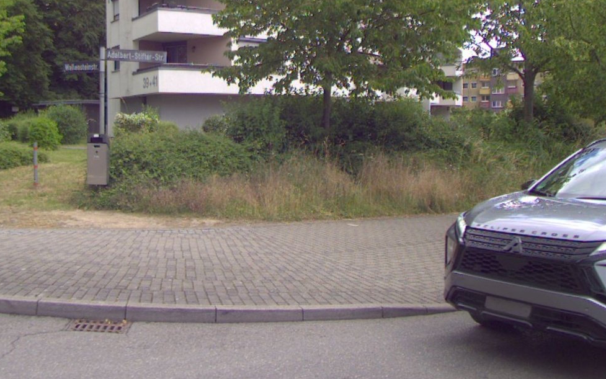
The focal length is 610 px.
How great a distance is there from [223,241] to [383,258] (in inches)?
79.0

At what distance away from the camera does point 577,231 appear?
4.86m

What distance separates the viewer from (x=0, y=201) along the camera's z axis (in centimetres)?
992

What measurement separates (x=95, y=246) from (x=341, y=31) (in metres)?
7.99

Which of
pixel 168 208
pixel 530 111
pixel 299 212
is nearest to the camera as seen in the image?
pixel 168 208

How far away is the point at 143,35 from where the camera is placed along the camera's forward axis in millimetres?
30772

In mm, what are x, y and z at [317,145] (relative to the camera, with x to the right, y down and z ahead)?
(291, -925, 13456)

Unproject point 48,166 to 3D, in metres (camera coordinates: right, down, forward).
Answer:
(-6.23, -0.51, 14.22)

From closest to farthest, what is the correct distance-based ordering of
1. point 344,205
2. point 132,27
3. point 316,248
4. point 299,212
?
point 316,248
point 299,212
point 344,205
point 132,27

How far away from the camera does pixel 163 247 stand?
7209 mm

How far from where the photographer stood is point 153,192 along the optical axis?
32.9 ft

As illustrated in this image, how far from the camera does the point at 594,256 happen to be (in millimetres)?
4647

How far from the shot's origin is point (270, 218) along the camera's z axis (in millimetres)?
9923

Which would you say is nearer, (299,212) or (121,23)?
(299,212)

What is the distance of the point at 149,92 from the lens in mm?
30511

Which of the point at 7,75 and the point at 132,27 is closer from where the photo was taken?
the point at 132,27

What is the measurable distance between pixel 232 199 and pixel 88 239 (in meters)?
3.34

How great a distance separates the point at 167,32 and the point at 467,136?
19055 mm

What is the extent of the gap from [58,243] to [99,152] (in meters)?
3.10

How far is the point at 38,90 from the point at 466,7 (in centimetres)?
4901

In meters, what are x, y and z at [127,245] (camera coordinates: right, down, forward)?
(-2.12, 0.66, 7.21)

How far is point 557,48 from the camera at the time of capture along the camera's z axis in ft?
31.2

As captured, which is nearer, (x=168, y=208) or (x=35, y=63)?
(x=168, y=208)
